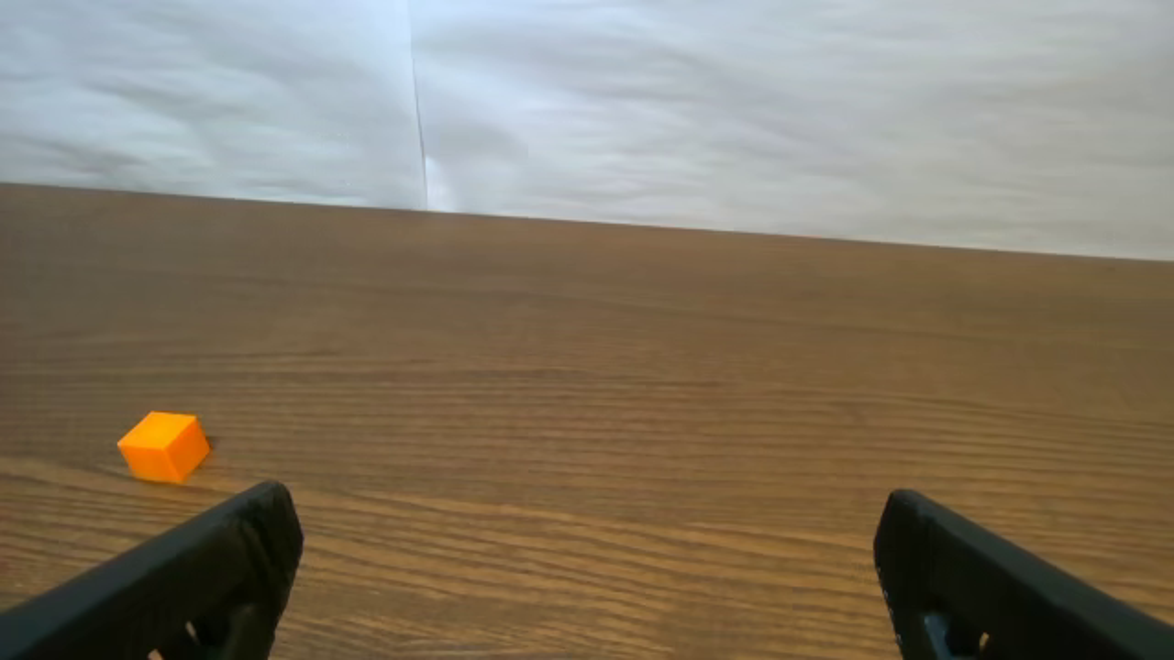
Operator: From this photo, how wide is the orange cube at x=166, y=448 (inches)?
Robot: 1.7
